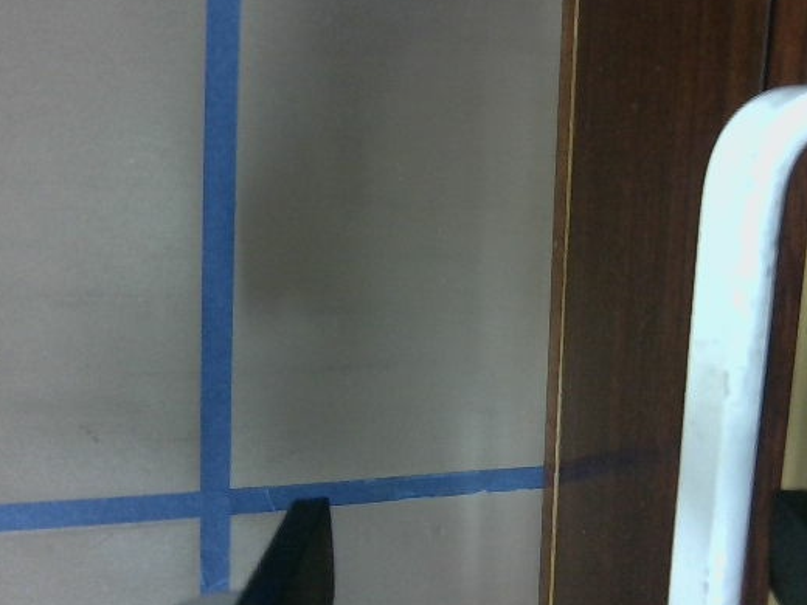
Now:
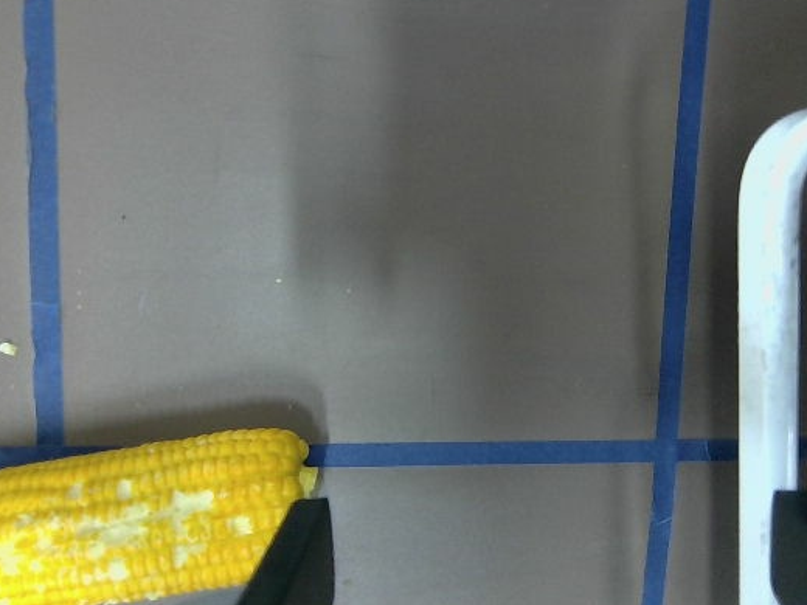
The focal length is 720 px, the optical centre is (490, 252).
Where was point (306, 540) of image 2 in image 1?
on the gripper
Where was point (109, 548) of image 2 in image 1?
out of view
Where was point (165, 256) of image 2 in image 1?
out of view
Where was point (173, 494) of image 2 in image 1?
out of view
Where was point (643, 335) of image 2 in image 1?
[174, 369]
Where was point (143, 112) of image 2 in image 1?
out of view
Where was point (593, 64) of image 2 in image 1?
[78, 28]
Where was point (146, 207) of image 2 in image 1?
out of view
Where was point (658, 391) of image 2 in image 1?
[201, 434]
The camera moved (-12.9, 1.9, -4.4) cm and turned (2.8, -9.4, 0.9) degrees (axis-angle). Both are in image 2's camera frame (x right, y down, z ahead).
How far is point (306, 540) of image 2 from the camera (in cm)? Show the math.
Match in image 1: it moves with the camera, so can't triangulate
Estimated depth: about 12.7 cm
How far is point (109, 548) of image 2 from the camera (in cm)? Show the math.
Match in image 1: out of view, so can't triangulate
Estimated depth: about 22.9 cm
